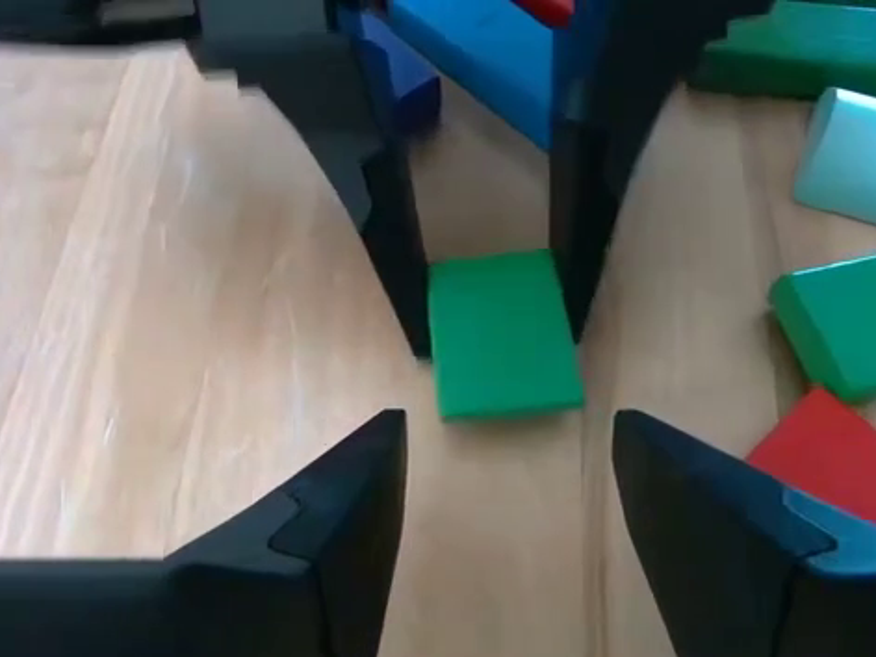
Looking at the green block at [505, 351], how wide is it? Reply in plain English.
The span of the green block at [505, 351] from edge to edge is 0.030m.

What's the spatial distance between the red block at [826, 453] and the green block at [505, 351]? Reply in plain English.
As the crow flies, the red block at [826, 453] to the green block at [505, 351] is 0.068m.

